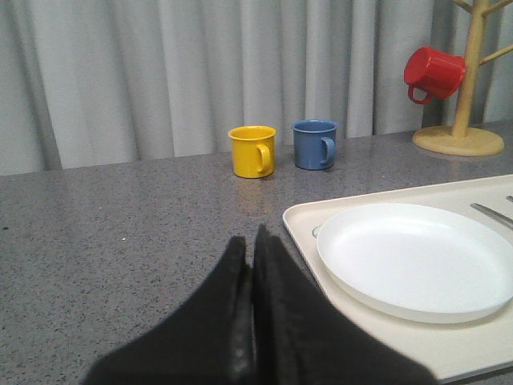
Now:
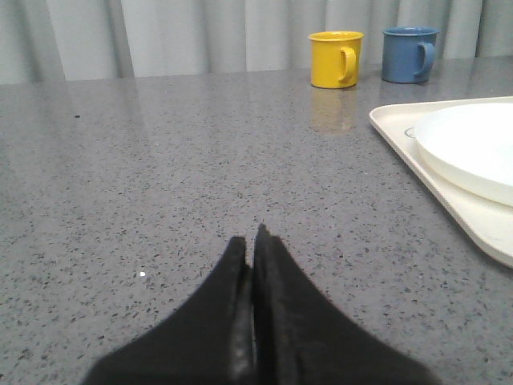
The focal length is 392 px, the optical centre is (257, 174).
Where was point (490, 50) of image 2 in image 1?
[384, 127]
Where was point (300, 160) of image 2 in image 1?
hidden
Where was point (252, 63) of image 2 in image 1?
[179, 148]
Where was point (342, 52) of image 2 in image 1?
[258, 149]
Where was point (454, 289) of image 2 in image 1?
out of view
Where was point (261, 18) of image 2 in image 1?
[186, 110]
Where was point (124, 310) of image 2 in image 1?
out of view
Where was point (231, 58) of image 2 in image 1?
[159, 144]
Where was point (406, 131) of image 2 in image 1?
[313, 231]
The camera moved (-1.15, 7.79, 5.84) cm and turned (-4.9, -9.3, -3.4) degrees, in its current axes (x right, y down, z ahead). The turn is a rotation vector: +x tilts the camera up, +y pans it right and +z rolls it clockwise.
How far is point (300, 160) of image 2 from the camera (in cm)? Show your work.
In image 1: hidden, so can't triangulate
Depth by eye ≈ 35.3 cm
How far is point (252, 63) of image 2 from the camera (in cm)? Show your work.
In image 1: (179, 148)
Lens distortion: small
Corrected for the turn = (179, 148) rotated by (4.9, 9.3, 3.4) degrees = (246, 112)
Shift in y = 112 - 63 = 49 px
Pixels from centre = 112 - 174 = -62 px
Depth = (focal length × move down - pixels from centre × move ahead) / shift = (392 × 7.79 - (-62) × 5.84) / 49 = (3053.68 - (-362.08)) / 49 = 3415.76 / 49 = 69.7 cm
